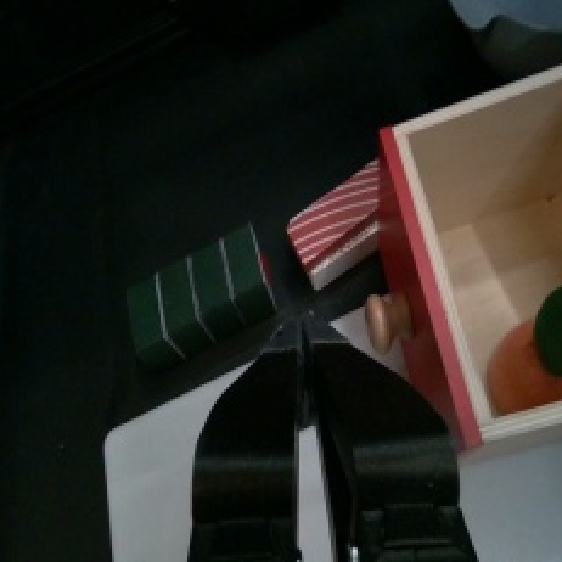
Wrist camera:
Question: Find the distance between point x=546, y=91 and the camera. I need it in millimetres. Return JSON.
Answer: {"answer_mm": 174}

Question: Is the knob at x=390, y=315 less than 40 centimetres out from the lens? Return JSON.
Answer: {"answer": true}

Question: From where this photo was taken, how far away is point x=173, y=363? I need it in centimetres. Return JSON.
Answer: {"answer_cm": 26.5}

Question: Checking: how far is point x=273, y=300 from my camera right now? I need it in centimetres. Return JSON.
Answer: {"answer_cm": 26.1}

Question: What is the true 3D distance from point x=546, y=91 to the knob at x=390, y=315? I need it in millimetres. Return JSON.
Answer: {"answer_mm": 105}

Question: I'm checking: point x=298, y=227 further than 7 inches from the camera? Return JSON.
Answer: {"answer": true}

